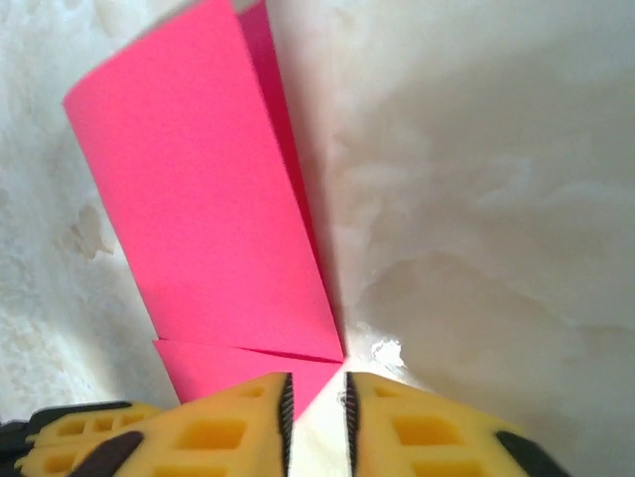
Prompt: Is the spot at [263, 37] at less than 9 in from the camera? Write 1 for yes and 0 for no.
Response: 1

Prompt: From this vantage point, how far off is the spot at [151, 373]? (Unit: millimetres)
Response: 194 mm

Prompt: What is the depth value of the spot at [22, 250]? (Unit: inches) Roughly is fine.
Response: 11 in

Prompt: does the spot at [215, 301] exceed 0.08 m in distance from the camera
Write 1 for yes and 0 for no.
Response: 1

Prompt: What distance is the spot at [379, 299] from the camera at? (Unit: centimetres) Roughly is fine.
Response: 10 cm

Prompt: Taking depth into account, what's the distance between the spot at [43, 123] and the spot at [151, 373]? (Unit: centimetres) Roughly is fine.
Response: 14 cm

